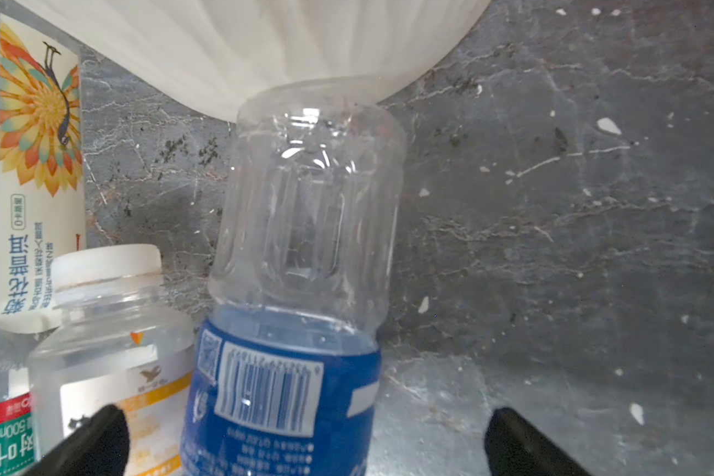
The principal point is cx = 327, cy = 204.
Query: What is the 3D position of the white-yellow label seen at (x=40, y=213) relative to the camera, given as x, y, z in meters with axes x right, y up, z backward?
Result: (-0.109, 0.000, -0.151)
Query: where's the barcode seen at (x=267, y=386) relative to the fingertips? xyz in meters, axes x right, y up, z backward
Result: (-0.010, 0.005, -0.008)
